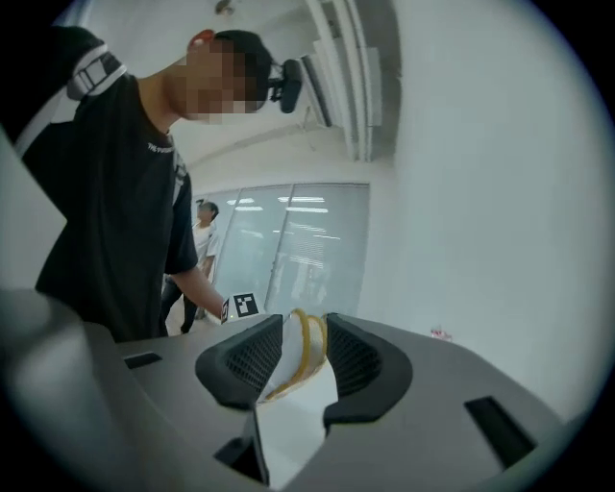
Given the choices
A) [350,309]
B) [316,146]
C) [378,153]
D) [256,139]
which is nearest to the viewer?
[350,309]

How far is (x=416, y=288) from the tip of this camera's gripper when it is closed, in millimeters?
811

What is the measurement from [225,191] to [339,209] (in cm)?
224.0

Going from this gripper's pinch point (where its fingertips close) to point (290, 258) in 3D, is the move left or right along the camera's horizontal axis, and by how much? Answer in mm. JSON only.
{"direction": "left", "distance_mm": 169}

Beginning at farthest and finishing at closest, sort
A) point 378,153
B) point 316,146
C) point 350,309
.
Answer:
point 316,146
point 378,153
point 350,309

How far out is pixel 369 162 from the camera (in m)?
1.692

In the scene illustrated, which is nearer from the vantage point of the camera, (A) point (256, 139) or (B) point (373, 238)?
(B) point (373, 238)

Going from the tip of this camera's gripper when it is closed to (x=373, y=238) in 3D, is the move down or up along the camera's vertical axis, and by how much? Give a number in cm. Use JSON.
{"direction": "up", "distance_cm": 10.3}

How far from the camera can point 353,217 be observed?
5.373 ft

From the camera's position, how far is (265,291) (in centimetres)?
178.3

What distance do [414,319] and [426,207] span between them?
22.59 inches

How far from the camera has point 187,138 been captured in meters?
2.378

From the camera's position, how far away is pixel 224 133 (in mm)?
2292

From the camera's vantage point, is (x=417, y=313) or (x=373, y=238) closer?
(x=417, y=313)

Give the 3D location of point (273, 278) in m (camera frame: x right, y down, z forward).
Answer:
(-0.401, 0.446, 1.811)

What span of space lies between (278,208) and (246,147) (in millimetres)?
1937

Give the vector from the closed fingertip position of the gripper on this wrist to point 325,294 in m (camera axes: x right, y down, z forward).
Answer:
(0.234, 0.512, 1.439)

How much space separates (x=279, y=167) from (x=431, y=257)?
7.726 feet

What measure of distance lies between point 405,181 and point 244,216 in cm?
216.5

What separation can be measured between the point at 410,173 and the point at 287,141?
2.254 metres

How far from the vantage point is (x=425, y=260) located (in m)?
0.588

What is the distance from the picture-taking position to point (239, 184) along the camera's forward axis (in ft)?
8.012

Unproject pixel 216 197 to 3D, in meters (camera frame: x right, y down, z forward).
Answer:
(-1.788, -0.935, 2.624)

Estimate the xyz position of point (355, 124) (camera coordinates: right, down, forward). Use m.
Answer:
(0.557, -1.317, 1.296)

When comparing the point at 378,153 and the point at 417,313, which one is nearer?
the point at 417,313

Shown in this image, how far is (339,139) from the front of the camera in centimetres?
194.1

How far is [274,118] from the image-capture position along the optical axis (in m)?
1.951
